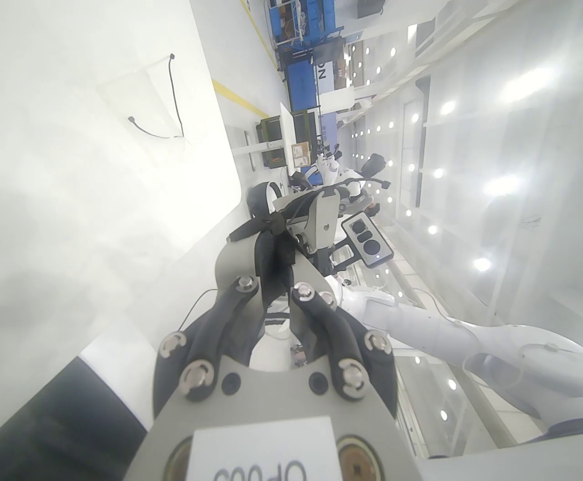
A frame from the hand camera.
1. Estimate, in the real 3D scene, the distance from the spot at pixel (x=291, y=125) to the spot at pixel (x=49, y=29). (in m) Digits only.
2.171
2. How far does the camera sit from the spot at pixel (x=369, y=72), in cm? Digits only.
579.5
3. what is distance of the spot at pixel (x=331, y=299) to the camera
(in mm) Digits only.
93
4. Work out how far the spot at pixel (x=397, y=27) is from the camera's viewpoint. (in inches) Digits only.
177.8
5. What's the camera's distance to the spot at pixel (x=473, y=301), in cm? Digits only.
443.5
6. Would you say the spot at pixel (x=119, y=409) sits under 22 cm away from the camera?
no
